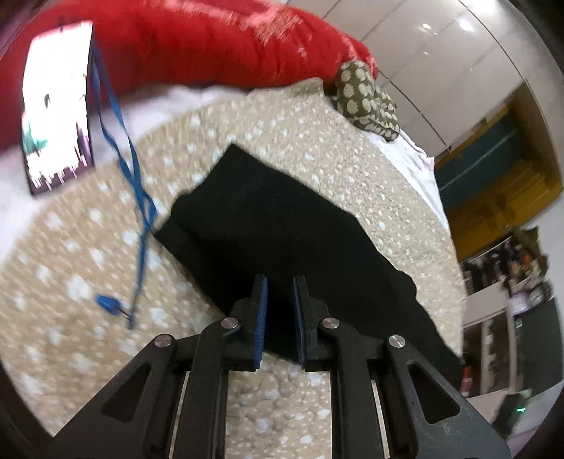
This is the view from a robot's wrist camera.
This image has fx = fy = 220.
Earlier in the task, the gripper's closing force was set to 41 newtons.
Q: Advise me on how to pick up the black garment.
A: Pinch a folded edge of the fabric gently and lift slowly so that the bedding underneath isn't pulled up with it.
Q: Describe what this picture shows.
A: A gripper with dark fingers is over a folded black garment on a bed with a beige dotted cover, with a phone on a blue strap and red bedding nearby.
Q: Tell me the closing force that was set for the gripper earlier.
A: The closing force was set to 41 newtons.
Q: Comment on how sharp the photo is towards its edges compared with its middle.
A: The middle is fairly sharp, while the edges are noticeably blurry.
Q: Estimate the true distance between the point at (114, 327) and the black pants @ (282, 226). Round it.
A: About 0.15 m, straight-line.
